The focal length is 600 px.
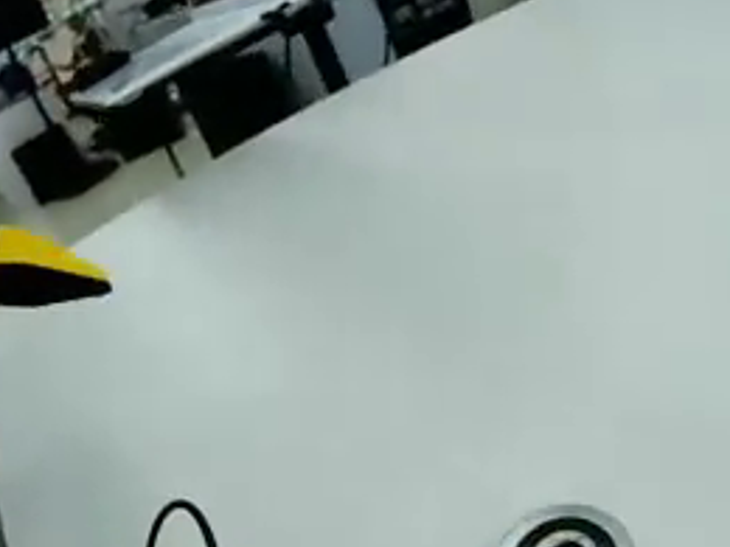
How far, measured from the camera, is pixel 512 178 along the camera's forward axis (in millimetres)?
372

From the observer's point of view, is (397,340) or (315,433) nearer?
(315,433)

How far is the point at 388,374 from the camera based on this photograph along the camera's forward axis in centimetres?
25.5

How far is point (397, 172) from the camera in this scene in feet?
1.396

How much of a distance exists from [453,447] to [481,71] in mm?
467

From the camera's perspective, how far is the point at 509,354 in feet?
0.804

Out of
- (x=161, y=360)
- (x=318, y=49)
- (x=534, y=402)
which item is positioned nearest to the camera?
(x=534, y=402)

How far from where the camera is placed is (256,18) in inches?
23.27

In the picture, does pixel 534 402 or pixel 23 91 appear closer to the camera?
pixel 534 402

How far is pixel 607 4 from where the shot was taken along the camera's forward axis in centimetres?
71.0

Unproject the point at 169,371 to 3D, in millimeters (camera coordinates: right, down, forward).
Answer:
(-102, 52, 299)

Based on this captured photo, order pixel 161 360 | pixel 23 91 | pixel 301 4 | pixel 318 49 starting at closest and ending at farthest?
pixel 161 360 < pixel 301 4 < pixel 318 49 < pixel 23 91

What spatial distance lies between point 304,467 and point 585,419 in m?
0.109

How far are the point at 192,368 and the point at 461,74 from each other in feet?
1.425

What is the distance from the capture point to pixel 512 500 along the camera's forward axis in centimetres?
18.6

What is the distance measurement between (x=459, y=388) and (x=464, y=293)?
0.208 feet

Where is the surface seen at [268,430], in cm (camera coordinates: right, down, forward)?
(-4.0, 6.7, 24.4)

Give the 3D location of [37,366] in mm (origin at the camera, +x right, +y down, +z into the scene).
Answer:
(-209, 60, 339)

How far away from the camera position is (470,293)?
28.7 centimetres

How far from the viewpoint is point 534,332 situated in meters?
0.251

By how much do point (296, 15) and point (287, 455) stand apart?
53.5 cm

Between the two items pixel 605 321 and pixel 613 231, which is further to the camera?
pixel 613 231

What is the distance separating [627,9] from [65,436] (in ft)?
2.511
